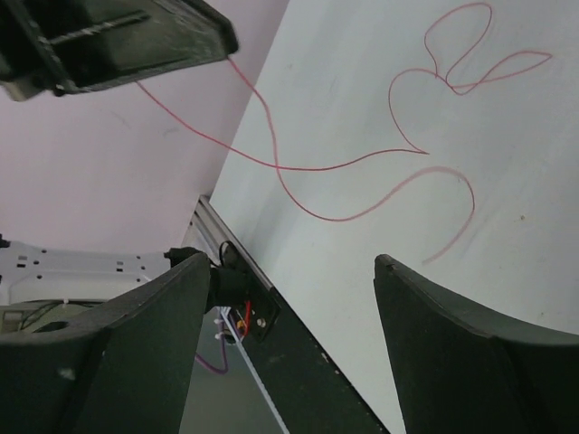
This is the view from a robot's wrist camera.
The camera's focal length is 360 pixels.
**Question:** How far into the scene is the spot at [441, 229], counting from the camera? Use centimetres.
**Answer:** 35.7 cm

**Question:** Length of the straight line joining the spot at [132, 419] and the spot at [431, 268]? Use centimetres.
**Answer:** 32.7 cm

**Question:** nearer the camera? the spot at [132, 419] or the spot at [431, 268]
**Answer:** the spot at [132, 419]

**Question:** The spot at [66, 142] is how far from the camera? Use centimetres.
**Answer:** 64.6 cm

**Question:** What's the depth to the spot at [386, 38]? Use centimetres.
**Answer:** 46.5 cm

